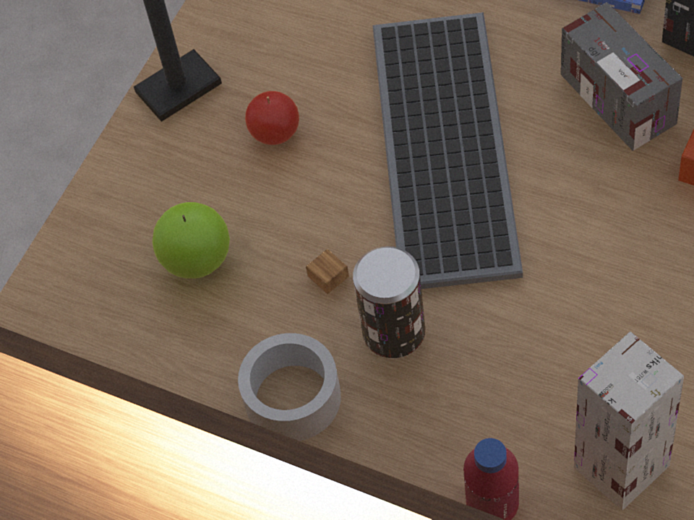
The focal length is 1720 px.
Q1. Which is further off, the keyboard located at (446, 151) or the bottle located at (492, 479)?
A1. the keyboard

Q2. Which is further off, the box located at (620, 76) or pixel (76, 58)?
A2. pixel (76, 58)

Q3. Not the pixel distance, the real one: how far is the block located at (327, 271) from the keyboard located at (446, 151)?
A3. ~0.20 m

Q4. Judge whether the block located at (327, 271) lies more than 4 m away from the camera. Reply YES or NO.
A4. NO

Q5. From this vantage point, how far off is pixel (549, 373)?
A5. ~1.76 m

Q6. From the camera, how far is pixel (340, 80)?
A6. ~1.99 m

